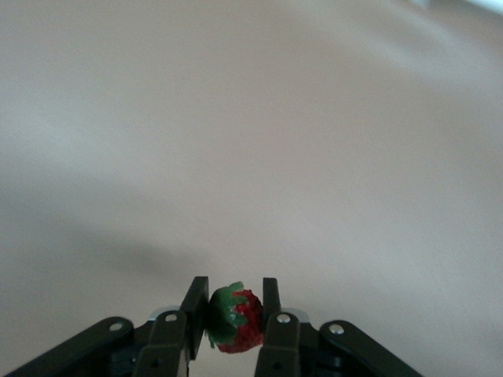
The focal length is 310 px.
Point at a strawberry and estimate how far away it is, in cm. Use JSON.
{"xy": [233, 326], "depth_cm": 13.2}
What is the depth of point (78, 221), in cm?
26.0
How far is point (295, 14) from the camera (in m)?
0.30
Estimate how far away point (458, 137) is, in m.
0.30
